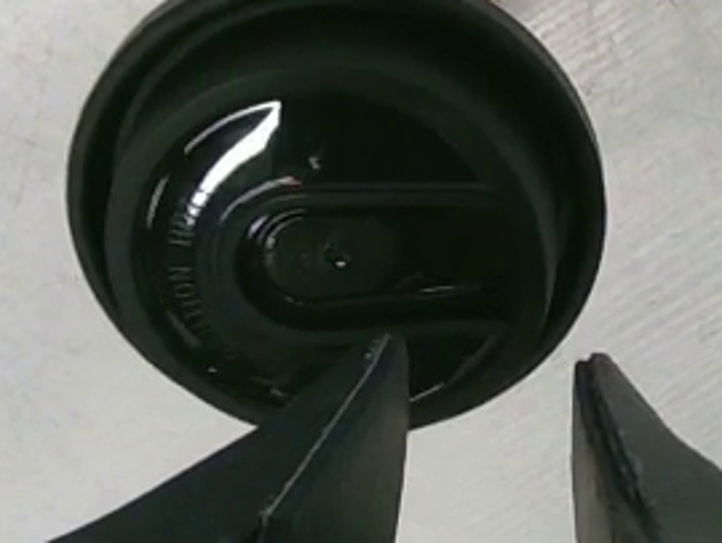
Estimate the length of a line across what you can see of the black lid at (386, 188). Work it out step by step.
Actual size ≈ 8.6 cm
Edge pixels: (70, 178), (602, 195)
Size in pixels = √((602 − 70)² + (195 − 178)²) = 532 px
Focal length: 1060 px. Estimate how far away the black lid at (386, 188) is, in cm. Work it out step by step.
Depth = focal length × actual size ÷ size in pixels = 1060 × 8.6 ÷ 532 = 17.1 cm
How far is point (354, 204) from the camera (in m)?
0.160
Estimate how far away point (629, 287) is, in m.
0.299
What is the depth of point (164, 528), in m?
0.082
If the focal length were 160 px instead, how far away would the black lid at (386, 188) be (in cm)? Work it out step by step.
Depth = focal length × actual size ÷ size in pixels = 160 × 8.6 ÷ 532 = 2.6 cm
